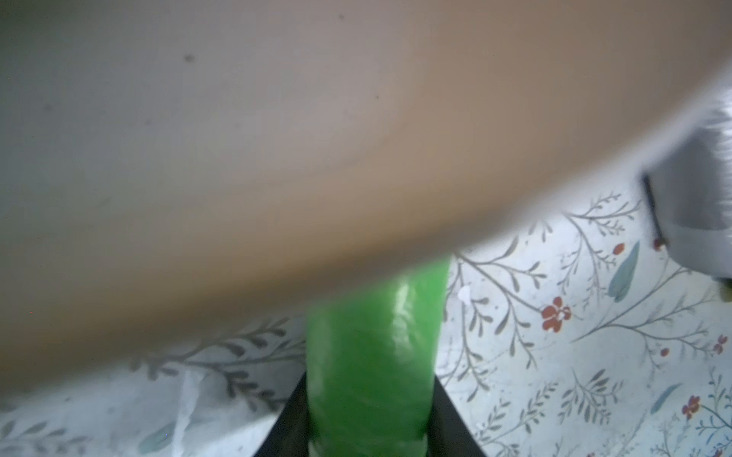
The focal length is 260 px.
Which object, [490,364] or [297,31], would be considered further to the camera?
[490,364]

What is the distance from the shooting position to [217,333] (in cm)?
8.4

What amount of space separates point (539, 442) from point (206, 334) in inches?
6.81

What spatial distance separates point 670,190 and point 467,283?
0.413ft

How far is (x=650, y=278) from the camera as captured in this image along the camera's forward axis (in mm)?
143

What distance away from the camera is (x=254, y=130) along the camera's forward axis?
75 mm

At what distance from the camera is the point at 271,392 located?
92 millimetres

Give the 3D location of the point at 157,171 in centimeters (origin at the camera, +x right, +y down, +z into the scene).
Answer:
(-5.7, -1.5, 7.0)

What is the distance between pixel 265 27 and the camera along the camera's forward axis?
71 mm

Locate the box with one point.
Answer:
(277, 158)

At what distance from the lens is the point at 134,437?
8.1 centimetres

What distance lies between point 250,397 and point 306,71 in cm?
10.3

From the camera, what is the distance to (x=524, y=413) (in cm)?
13.1

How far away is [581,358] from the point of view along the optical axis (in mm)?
137

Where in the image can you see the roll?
[372, 356]

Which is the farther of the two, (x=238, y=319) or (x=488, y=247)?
(x=488, y=247)

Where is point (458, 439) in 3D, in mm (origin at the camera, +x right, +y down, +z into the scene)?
(22, 47, 61)

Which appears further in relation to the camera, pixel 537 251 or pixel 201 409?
pixel 537 251

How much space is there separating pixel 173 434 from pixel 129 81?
10.1cm
